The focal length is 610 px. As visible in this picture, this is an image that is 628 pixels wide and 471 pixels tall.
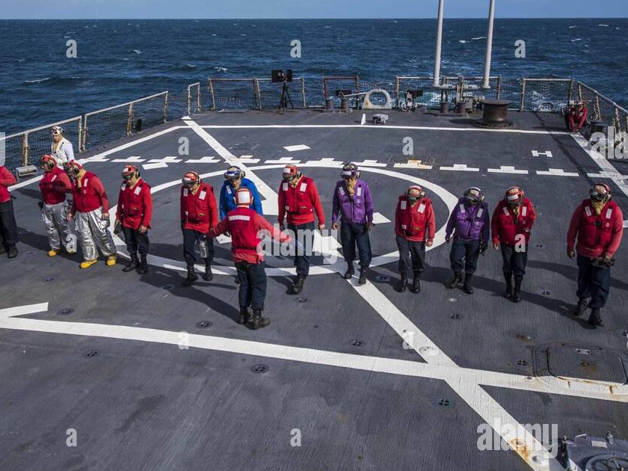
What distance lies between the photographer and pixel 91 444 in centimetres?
716

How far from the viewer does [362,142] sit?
2373 centimetres

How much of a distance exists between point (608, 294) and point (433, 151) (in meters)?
12.4

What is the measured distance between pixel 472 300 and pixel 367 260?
6.74 ft

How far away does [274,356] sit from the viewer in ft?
29.9

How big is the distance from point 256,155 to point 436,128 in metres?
8.54

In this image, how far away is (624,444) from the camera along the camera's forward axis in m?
6.92

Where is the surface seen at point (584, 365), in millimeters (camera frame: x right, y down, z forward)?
(3902, 1878, 8824)

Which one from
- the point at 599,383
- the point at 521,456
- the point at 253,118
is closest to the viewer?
the point at 521,456

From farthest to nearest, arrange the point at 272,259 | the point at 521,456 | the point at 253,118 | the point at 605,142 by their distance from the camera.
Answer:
1. the point at 253,118
2. the point at 605,142
3. the point at 272,259
4. the point at 521,456

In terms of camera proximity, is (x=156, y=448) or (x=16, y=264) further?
(x=16, y=264)

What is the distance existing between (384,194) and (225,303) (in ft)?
24.7

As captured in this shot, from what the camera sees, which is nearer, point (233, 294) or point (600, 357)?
point (600, 357)

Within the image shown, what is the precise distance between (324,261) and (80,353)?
5.45 m

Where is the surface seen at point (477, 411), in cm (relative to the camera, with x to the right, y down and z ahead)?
(211, 227, 779)

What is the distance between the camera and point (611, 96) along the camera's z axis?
2558 inches

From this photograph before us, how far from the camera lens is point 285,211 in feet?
37.5

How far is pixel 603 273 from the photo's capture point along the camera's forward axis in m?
9.86

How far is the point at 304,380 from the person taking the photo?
8.49 m

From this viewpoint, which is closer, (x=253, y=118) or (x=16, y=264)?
(x=16, y=264)

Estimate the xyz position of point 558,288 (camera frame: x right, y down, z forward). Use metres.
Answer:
(4.57, 1.00, 11.55)

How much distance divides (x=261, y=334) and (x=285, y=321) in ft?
1.99

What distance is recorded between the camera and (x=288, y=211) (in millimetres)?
11378
